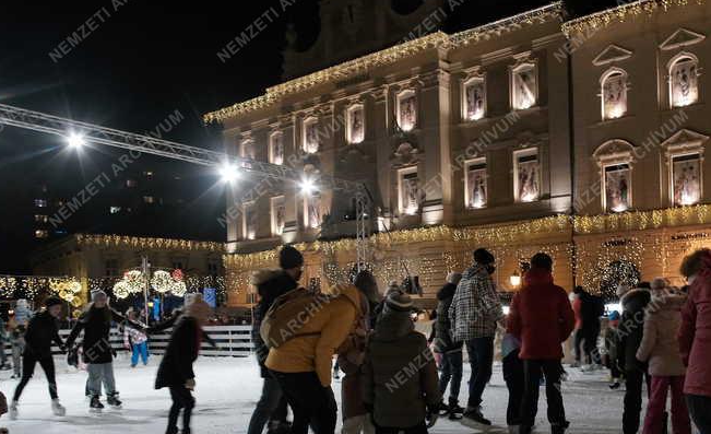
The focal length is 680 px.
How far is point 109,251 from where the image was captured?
166 feet

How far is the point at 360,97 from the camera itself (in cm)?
3191

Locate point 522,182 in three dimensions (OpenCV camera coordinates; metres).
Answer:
(6.66, -1.40, 26.59)

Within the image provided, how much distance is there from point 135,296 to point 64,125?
1534 centimetres

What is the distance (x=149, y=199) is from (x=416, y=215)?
1629 inches

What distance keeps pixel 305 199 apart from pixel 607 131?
15714mm

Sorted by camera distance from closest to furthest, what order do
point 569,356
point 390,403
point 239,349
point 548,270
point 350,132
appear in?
1. point 390,403
2. point 548,270
3. point 569,356
4. point 239,349
5. point 350,132

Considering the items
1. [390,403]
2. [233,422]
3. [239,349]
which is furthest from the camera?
[239,349]

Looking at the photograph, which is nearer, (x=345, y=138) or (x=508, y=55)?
(x=508, y=55)

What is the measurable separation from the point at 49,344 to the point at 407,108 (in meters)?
22.2

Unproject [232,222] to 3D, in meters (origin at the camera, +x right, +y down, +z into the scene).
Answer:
(-6.66, 0.34, 38.02)

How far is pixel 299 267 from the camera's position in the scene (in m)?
5.94

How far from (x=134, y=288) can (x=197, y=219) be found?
3376 centimetres

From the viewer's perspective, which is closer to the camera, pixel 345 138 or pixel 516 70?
pixel 516 70

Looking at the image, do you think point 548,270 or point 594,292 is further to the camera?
point 594,292

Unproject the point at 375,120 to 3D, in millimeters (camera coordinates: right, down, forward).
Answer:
(946, -4356, 31299)

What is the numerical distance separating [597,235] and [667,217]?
2.54 meters

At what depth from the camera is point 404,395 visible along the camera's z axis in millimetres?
4609

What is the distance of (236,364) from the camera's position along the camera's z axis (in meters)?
18.0

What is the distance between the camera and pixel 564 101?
83.2 feet

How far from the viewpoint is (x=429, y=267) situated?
28251 millimetres

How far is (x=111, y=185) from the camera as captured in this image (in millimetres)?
63128

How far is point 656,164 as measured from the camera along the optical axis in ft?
75.3
